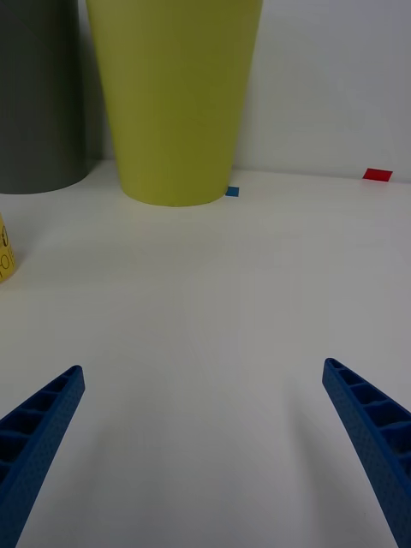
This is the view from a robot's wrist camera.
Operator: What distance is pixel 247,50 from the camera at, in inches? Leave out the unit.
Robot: 14.5
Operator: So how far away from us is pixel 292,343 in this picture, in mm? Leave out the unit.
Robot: 249
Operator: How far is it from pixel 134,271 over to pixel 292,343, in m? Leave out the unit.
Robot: 0.156
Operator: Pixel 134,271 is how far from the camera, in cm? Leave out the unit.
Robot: 31.6
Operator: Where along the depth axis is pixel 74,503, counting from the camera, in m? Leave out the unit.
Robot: 0.157
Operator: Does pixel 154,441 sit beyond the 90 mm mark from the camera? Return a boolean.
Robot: True
